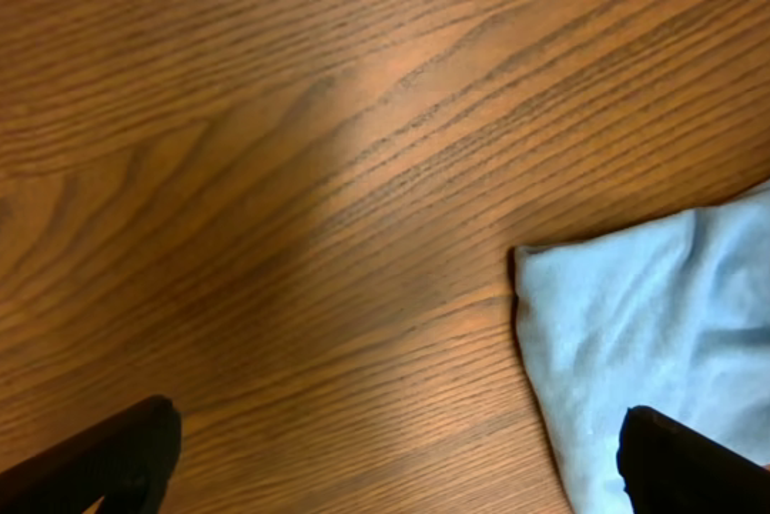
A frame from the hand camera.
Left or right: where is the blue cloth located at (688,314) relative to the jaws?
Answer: Right.
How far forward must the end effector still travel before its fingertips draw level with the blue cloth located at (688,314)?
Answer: 13.7 cm.
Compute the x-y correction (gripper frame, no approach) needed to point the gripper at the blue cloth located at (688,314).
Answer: Right 15.4 cm, down 6.3 cm.
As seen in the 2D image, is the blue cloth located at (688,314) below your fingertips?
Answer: No.
